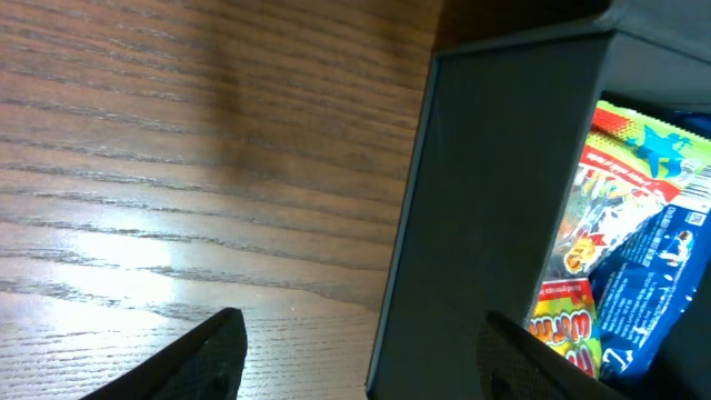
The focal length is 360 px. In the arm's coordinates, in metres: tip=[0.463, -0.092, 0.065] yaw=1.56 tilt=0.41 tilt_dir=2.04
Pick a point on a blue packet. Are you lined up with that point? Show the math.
Blue packet: at (646, 278)
Going straight down, the gripper lands at: (300, 234)
Error right in the image ~ 0.186 m
Error up in the image ~ -0.037 m
Image right, in the arm's axes = (cos(yaw), sin(yaw)) = (cos(1.56), sin(1.56)) = (0.011, 1.000)
Image up, in the arm's axes = (-sin(yaw), cos(yaw)) = (-1.000, 0.011)
Move = error right * image right + error up * image up = 0.186 * (0.011, 1.000) + (-0.037) * (-1.000, 0.011) = (0.039, 0.186) m
Goal = tip + move = (0.463, -0.092) + (0.039, 0.186) = (0.502, 0.094) m
Distance to move = sqrt(0.039**2 + 0.186**2) = 0.190 m
Lined up (within 0.02 m)? 0.190 >= 0.02, so no
